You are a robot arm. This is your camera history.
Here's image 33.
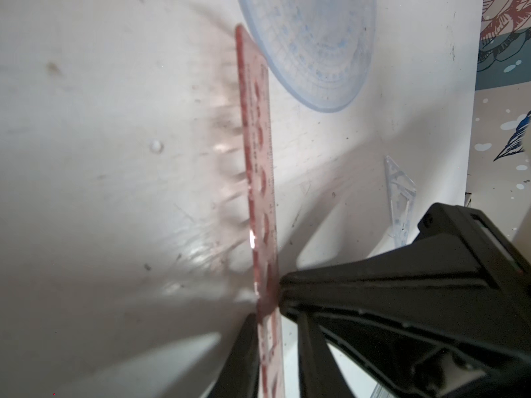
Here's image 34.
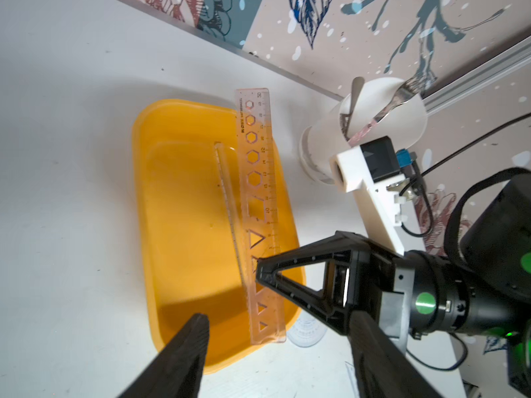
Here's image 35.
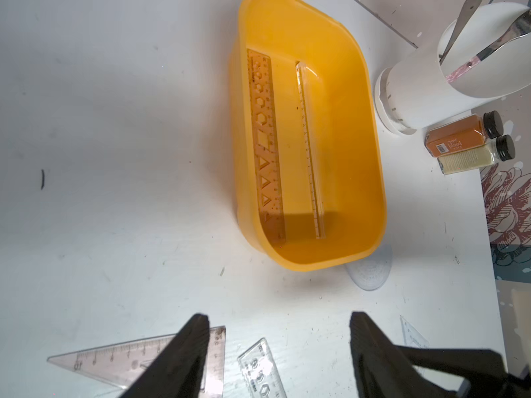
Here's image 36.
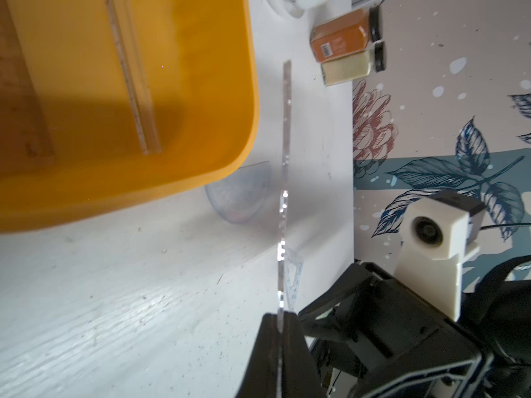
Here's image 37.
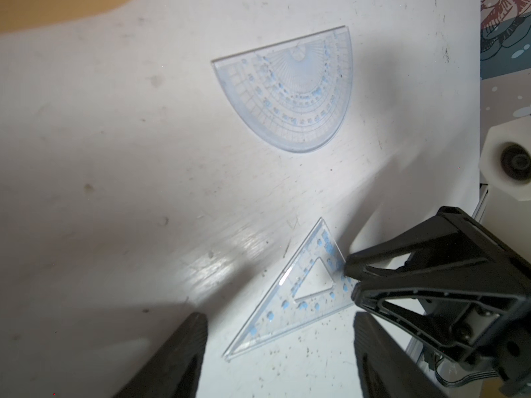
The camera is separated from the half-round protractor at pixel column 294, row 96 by 4.8 in.
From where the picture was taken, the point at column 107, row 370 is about 3.3 in away.
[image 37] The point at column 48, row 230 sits 2.8 in from the camera.
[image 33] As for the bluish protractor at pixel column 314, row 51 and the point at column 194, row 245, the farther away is the bluish protractor at pixel column 314, row 51.
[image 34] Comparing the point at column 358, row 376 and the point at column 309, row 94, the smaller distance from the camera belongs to the point at column 358, row 376.
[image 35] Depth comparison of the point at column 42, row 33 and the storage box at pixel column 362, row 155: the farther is the storage box at pixel column 362, row 155.
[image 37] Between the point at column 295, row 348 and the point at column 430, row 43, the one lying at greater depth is the point at column 430, row 43.
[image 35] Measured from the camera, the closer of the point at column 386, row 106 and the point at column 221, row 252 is the point at column 221, row 252.
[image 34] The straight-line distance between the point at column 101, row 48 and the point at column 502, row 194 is 16.4 in.
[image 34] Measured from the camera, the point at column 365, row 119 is 14.7 in away.
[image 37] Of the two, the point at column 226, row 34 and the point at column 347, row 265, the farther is the point at column 347, row 265.
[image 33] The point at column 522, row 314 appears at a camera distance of 2.8 in.
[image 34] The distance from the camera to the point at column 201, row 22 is 15.3 in.
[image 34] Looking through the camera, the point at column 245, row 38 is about 16.8 in away.
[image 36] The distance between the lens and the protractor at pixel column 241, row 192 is 9.6 in.
